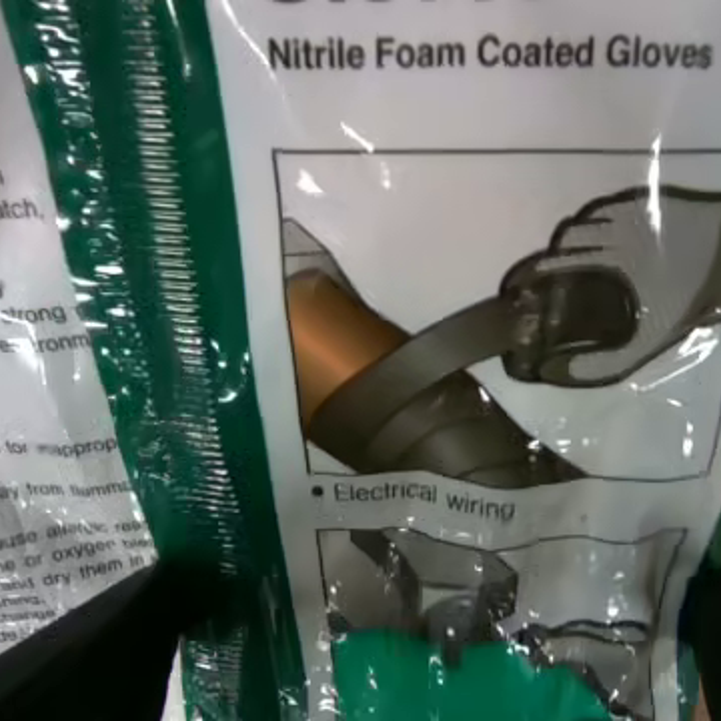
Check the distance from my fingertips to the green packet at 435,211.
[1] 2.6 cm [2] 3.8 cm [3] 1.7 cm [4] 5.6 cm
4
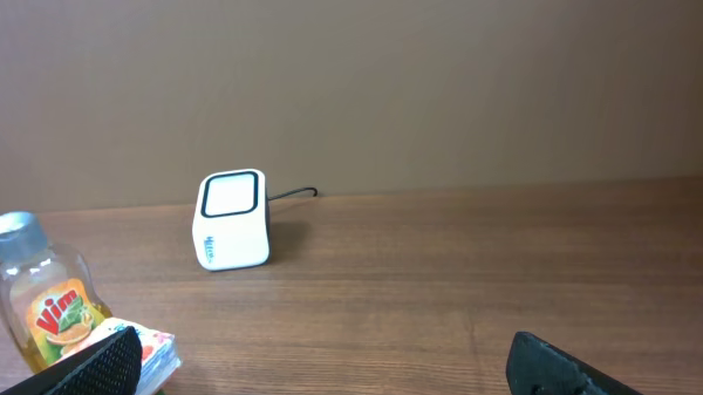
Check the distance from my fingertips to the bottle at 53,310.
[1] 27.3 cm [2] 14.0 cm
1
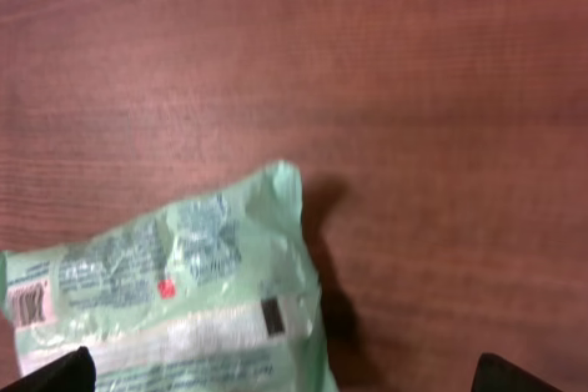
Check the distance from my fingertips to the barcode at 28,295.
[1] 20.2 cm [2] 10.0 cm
2
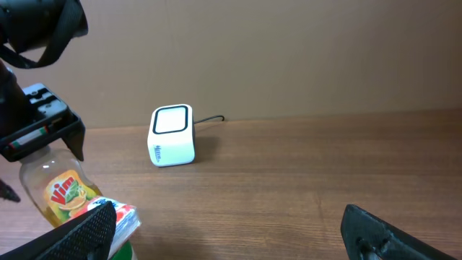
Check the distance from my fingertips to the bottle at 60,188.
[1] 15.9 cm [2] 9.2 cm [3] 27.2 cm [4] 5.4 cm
3
